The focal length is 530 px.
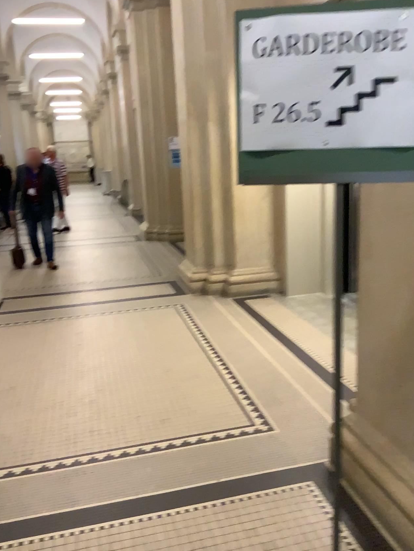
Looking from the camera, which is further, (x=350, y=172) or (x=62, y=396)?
(x=62, y=396)

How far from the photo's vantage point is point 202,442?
110 inches

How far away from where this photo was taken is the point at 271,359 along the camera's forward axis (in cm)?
383

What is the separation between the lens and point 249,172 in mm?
1269

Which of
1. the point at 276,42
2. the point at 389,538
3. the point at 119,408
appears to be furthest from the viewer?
the point at 119,408

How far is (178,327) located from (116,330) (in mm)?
537

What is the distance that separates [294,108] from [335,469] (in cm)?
187

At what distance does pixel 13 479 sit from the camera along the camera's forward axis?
2545 mm

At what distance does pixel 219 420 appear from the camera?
3016 mm

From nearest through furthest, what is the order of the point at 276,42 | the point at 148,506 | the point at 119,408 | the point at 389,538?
the point at 276,42 → the point at 389,538 → the point at 148,506 → the point at 119,408

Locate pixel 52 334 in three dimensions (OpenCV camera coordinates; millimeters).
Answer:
(-1329, 511, 4562)

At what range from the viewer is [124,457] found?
8.77 feet

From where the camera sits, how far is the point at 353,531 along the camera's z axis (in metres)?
2.10

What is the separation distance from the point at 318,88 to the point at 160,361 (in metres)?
2.96

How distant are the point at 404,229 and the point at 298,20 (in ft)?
3.24

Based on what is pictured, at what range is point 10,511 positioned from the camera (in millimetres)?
2322

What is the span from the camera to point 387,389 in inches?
85.2

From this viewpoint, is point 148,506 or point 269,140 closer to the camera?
point 269,140

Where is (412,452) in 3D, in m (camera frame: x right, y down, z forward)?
(0.79, 0.68, 2.02)

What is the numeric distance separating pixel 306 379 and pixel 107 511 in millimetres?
1656

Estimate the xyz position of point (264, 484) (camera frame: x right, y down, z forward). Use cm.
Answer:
(26, 95, 240)

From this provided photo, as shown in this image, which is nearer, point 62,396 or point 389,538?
point 389,538

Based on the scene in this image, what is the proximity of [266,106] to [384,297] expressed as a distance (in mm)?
1159
